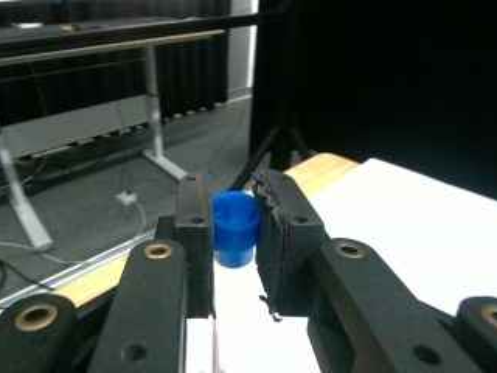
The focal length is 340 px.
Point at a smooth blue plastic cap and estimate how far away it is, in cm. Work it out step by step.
Pixel: (235, 205)
Edges: (236, 191), (236, 266)
Size in the image = 266 - 191 = 75 px
Actual size ≈ 2.1 cm
Depth = focal length × actual size / size in the image = 340 × 2.1 / 75 = 9.5 cm
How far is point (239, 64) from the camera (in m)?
2.762
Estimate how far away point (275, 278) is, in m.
0.078
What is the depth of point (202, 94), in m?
2.562
